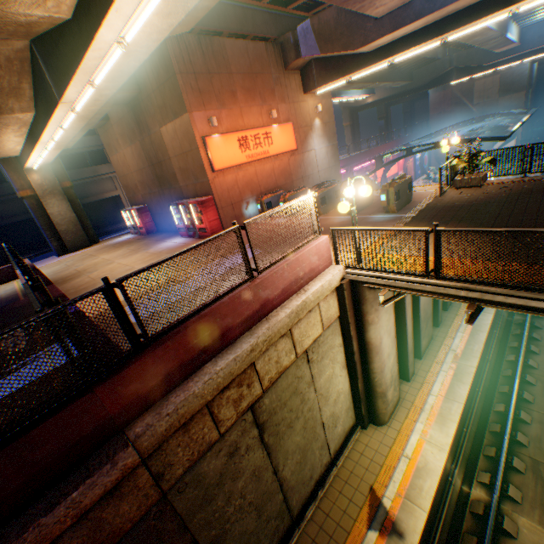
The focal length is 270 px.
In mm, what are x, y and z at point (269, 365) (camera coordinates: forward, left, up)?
(6043, 47, -2087)

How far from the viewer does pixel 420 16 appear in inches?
445

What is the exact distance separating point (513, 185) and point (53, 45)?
51.1 ft

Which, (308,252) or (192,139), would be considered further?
(192,139)

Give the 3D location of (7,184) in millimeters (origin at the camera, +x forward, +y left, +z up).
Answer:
(25859, 25172, 8283)

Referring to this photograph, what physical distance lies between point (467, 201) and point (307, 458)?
10346 millimetres

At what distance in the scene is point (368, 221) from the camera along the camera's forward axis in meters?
10.8

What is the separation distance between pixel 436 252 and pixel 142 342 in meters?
5.92

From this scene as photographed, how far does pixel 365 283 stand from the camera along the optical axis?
7.43 m

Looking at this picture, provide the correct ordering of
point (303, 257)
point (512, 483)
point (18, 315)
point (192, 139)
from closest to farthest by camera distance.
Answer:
point (303, 257) < point (512, 483) < point (18, 315) < point (192, 139)

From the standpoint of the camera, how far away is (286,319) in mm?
6008

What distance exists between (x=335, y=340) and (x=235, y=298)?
3985 mm

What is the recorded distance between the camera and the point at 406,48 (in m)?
13.2

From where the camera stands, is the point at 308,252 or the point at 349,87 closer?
the point at 308,252

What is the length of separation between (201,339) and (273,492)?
189 inches

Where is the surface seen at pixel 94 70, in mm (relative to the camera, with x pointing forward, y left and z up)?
(6859, 4469, 5091)

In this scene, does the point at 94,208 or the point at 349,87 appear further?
the point at 94,208

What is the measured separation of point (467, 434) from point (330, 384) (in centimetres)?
593

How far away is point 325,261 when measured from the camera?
7.46 meters

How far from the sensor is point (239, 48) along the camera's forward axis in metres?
13.9

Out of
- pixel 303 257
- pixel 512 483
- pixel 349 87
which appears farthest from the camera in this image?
pixel 349 87

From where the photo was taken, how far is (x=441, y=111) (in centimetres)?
4528

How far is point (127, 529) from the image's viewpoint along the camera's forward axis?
4160 mm
